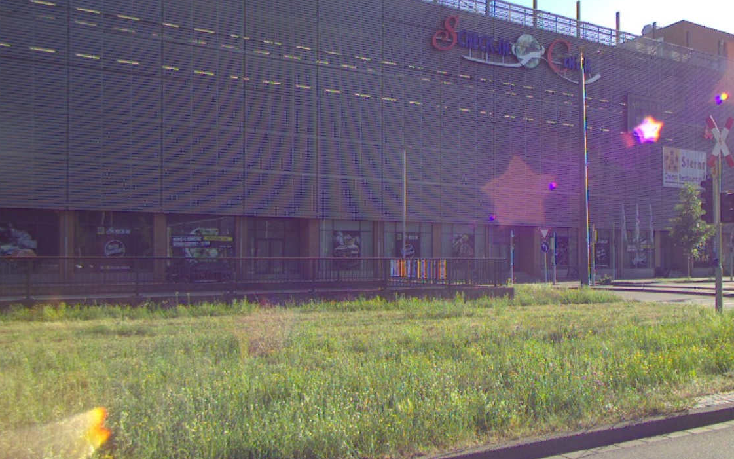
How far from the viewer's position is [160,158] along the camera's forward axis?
43.5m

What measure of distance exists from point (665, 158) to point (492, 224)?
21508 mm

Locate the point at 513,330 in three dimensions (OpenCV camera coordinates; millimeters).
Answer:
(2545, 1674, 10944)

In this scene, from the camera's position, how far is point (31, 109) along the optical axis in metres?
40.7

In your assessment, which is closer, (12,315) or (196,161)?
(12,315)

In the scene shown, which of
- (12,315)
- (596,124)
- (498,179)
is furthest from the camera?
(596,124)

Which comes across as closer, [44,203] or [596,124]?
[44,203]

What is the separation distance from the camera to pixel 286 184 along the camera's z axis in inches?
1854

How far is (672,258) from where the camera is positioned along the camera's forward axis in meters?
66.7

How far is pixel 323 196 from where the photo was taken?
158 feet

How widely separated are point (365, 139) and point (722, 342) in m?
42.7

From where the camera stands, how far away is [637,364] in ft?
24.1

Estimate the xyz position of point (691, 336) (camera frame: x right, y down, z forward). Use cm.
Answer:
(557, 176, 1058)

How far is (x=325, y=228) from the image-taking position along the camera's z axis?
49.1 m

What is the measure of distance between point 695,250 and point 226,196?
50.4 metres

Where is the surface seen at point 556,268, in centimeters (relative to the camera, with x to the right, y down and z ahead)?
(1671, 325, 5555)

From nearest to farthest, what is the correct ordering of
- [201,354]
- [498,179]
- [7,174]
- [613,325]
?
[201,354]
[613,325]
[7,174]
[498,179]

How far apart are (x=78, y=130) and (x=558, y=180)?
3953 centimetres

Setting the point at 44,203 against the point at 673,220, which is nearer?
the point at 44,203

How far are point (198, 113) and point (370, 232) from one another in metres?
15.0

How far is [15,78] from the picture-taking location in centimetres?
4025

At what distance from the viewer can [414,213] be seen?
51.6m

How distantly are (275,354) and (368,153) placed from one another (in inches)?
1639
